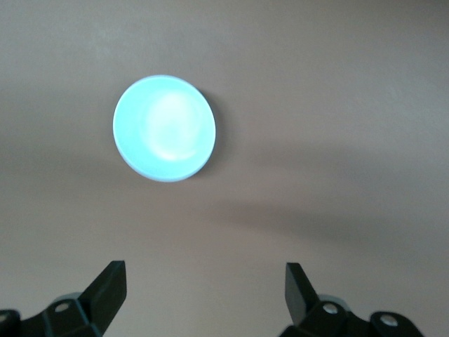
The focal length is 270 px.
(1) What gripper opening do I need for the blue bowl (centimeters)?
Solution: 12.0 centimeters
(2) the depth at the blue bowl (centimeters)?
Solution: 35.2 centimeters
